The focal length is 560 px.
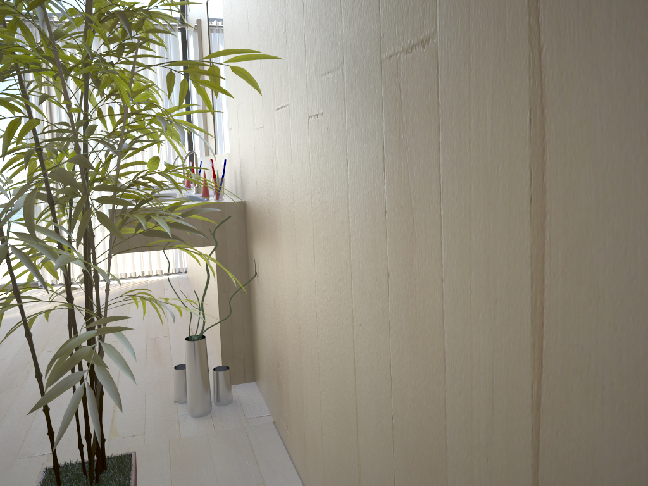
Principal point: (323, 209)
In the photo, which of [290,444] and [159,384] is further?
[159,384]

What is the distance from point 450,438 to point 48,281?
14.2ft

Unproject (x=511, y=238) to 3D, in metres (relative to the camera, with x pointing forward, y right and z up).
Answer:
(0.60, 0.20, -0.03)

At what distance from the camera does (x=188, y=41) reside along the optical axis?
4.55 m

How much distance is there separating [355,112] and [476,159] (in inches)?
16.1

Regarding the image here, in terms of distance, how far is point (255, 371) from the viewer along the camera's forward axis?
7.69ft

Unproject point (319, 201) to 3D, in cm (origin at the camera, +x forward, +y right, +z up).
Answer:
(128, -1, 2)

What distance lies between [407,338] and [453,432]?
16cm

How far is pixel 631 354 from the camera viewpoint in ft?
1.50

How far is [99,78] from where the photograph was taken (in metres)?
1.16

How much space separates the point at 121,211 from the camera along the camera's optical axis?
1145 millimetres

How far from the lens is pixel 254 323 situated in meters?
2.31

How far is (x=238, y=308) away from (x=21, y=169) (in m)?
1.18

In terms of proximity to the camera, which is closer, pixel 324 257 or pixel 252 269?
pixel 324 257

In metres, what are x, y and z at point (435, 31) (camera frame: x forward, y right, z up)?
(0.73, 0.14, 0.23)

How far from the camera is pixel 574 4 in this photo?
491mm

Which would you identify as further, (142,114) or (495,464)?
(142,114)

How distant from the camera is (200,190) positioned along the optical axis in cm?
280

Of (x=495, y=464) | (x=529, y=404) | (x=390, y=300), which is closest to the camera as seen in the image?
(x=529, y=404)

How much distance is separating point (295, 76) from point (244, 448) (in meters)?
1.21

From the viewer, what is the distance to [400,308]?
35.0 inches

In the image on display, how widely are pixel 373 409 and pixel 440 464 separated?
0.83ft

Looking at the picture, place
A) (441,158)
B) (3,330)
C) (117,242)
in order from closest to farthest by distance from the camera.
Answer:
(441,158) < (117,242) < (3,330)
